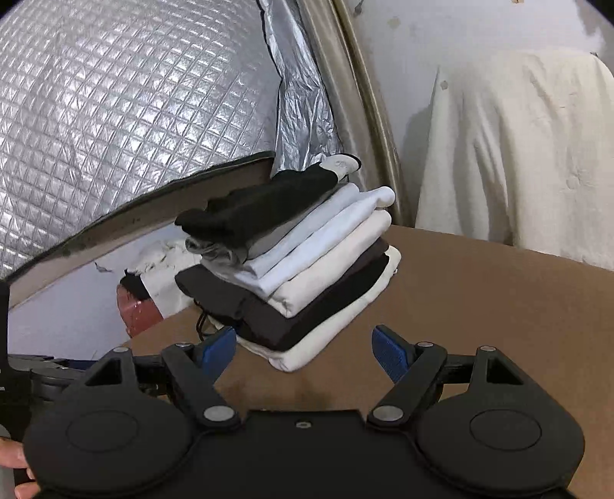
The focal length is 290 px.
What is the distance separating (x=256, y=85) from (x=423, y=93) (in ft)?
2.41

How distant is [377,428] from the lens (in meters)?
0.05

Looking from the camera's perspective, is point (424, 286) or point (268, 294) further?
point (424, 286)

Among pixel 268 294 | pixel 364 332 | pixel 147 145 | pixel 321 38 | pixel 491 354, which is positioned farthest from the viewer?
pixel 321 38

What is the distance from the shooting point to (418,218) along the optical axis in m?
0.99

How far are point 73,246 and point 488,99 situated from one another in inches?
55.60

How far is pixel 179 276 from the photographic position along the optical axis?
539 mm

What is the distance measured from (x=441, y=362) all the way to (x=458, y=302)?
0.48 m

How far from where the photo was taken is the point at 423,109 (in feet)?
3.53

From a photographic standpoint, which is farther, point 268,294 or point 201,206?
point 201,206

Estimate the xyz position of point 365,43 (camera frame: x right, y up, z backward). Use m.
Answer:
(0.306, 1.125, -1.090)

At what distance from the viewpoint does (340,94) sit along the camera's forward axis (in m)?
1.05

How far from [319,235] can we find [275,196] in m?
0.10

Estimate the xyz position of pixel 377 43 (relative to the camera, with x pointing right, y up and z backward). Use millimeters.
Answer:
(356, 1100, -1055)

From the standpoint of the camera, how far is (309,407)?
14.96 inches

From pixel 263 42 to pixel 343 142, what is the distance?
22.85 inches

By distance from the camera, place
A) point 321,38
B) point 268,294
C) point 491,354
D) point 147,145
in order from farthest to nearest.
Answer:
point 321,38, point 147,145, point 268,294, point 491,354

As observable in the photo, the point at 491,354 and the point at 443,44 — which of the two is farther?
the point at 443,44

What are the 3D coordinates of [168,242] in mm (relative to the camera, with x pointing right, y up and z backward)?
(-444, 79, -848)

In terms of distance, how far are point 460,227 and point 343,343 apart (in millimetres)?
680

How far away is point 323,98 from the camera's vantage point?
41.17 inches

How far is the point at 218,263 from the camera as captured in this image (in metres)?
0.47

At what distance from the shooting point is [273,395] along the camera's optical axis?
1.361 feet
